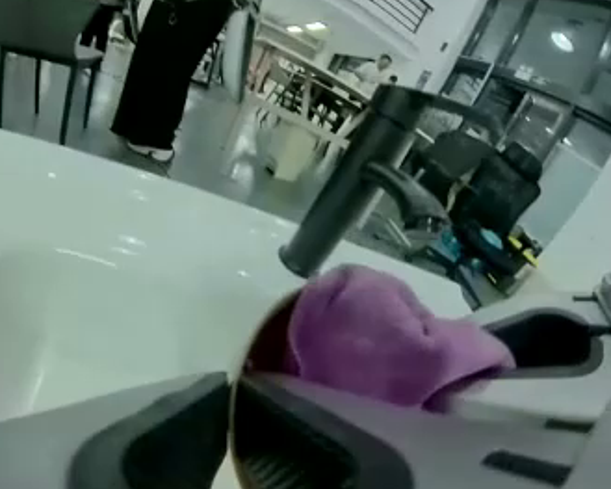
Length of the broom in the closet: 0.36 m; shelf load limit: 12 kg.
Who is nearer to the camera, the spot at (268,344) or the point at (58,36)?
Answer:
spot at (268,344)
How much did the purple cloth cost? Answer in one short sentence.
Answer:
I can't tell its price from the photo.
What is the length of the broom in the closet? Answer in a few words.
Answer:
0.36 m
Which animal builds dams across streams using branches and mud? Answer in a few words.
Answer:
The beaver
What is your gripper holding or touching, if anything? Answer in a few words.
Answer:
A round, cup-like container's rim
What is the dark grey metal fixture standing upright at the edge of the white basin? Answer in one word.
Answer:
Faucet
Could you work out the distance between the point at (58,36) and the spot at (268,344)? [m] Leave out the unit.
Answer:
1.166
